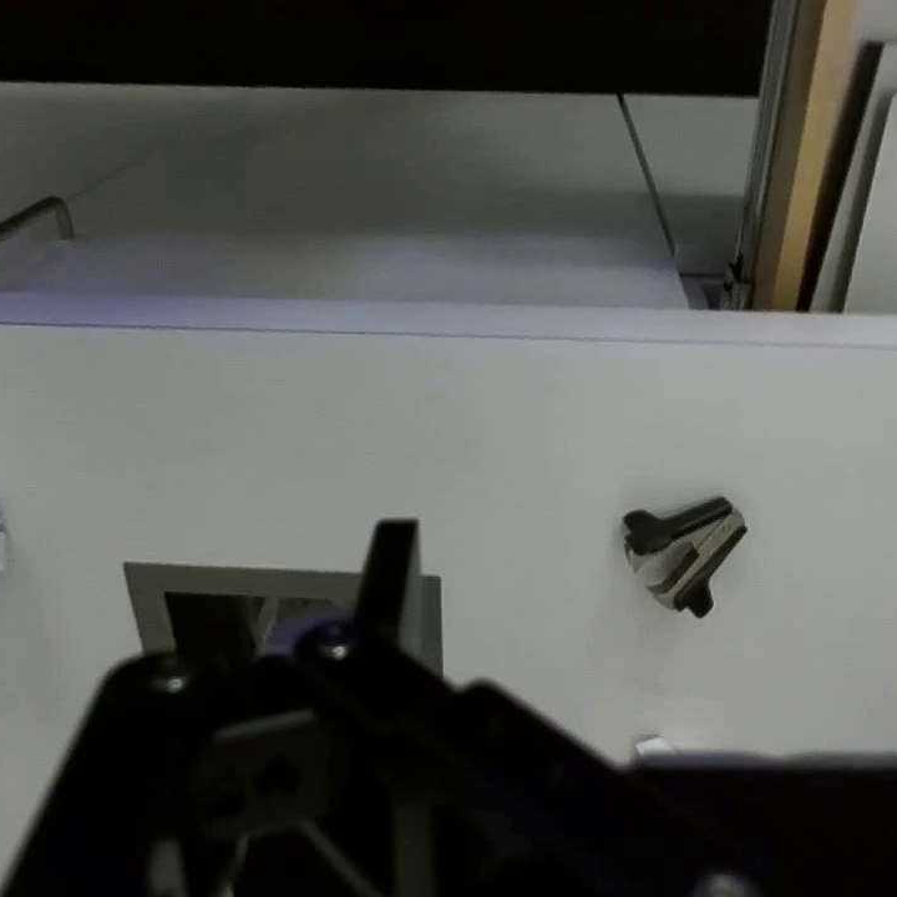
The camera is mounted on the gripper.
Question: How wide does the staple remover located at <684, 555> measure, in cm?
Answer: 4.9cm

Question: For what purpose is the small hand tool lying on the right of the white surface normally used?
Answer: Pulling staples out of paper

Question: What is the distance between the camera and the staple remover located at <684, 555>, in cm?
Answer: 42.2cm

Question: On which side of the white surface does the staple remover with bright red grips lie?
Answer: Its grips are black, not red; it lies on the right.

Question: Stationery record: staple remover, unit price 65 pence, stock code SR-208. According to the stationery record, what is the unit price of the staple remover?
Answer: 65 pence

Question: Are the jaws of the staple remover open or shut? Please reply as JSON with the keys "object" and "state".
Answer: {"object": "staple remover", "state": "open"}

